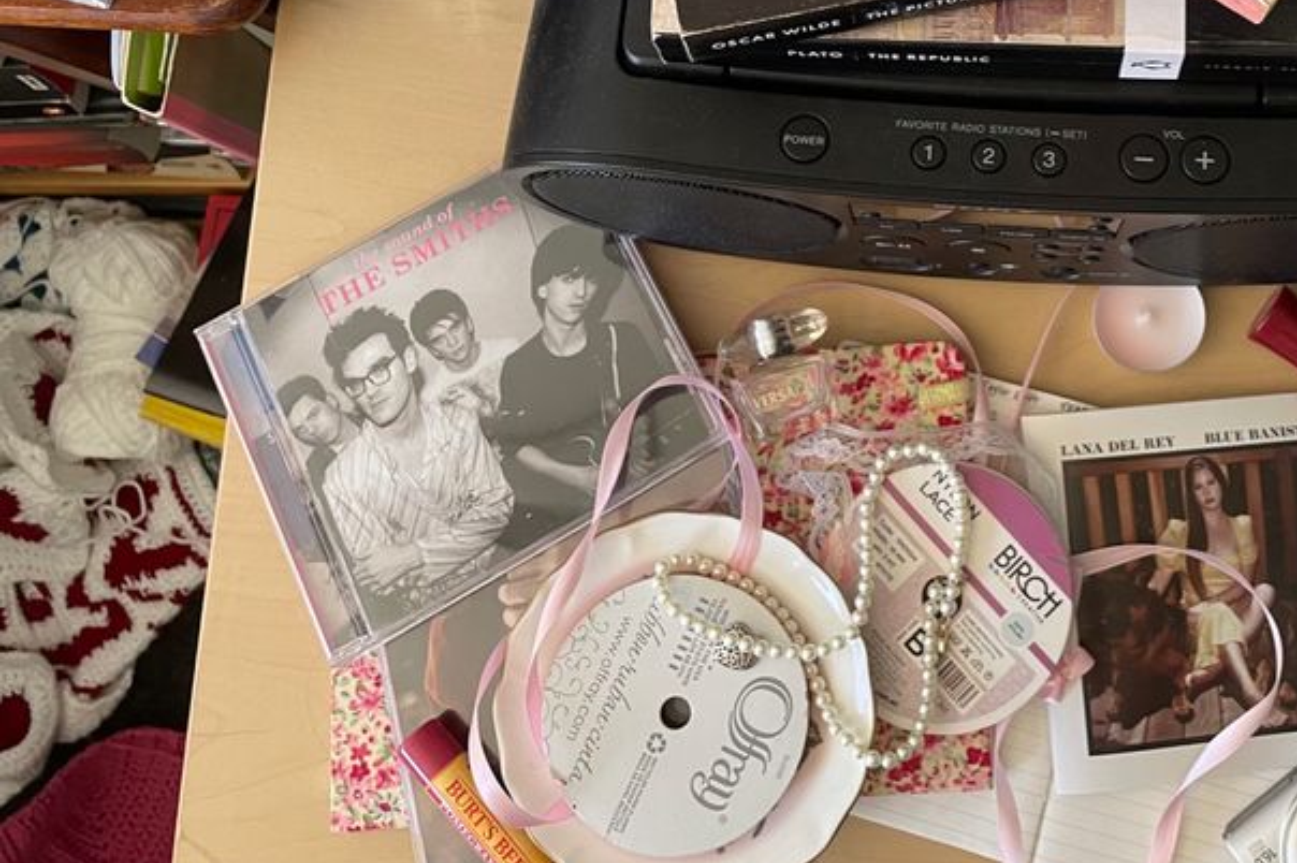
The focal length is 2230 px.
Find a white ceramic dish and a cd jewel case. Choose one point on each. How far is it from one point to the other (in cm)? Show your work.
White ceramic dish: at (795, 806), depth ≈ 62.7 cm
Cd jewel case: at (447, 402), depth ≈ 66.7 cm
Gap in the image plane ≈ 15.0 cm
Depth gap = 66.7 - 62.7 = 4.0 cm
Straight-line distance = √(gap in the image plane² + depth gap²) = √(15.0² + 4.0²) = 15.5 cm
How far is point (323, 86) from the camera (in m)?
0.685
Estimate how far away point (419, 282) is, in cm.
67.3
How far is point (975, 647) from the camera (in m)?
0.638
